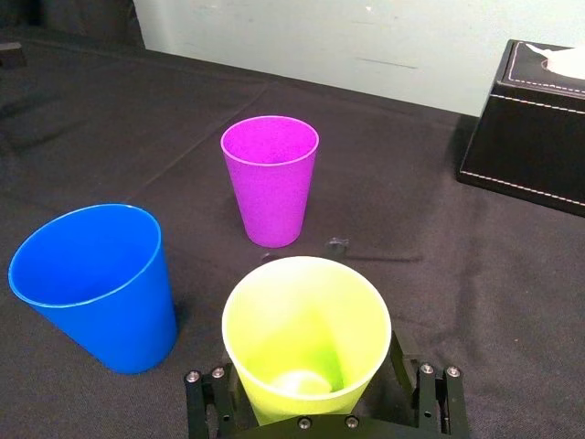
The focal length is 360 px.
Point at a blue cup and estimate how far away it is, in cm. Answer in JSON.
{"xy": [95, 288], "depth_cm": 20.7}
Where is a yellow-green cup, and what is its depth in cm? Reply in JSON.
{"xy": [305, 334], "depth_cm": 17.7}
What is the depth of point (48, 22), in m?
0.754
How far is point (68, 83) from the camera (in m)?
0.499
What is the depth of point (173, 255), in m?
0.269
